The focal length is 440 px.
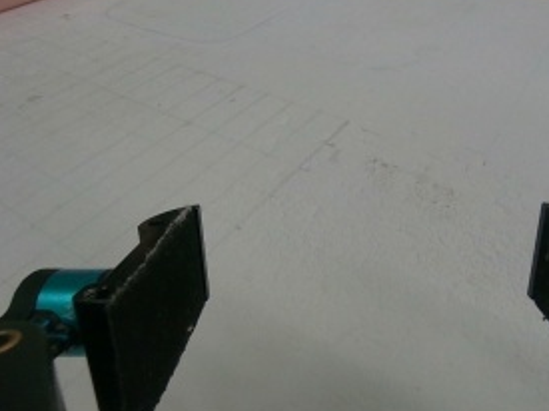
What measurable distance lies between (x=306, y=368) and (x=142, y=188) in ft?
0.399

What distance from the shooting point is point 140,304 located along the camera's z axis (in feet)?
0.244

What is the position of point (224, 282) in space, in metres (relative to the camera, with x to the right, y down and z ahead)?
(-0.019, 0.030, 0.171)

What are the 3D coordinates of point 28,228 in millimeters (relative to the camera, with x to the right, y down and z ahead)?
(-107, 10, 204)

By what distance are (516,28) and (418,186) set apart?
0.206 metres

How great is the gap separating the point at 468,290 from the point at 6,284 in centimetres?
17.9

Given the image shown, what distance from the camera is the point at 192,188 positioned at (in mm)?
213

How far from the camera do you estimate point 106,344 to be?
0.067 metres

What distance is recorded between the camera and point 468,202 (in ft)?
0.616

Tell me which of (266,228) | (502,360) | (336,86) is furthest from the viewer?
(336,86)

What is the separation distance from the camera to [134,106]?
0.897 ft

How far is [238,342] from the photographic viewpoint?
0.151 metres

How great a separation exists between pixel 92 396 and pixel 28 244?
8.6cm

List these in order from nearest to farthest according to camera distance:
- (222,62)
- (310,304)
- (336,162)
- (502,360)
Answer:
(502,360) → (310,304) → (336,162) → (222,62)

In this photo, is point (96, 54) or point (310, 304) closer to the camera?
point (310, 304)

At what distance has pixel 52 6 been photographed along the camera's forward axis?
41.2cm

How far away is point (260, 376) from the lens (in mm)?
142

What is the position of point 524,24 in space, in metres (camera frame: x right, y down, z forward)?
(0.193, -0.141, 0.318)

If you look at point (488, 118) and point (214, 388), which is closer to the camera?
point (214, 388)

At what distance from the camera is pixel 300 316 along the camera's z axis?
0.156 m

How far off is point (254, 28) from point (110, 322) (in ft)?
1.050

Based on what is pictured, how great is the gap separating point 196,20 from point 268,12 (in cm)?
5.9
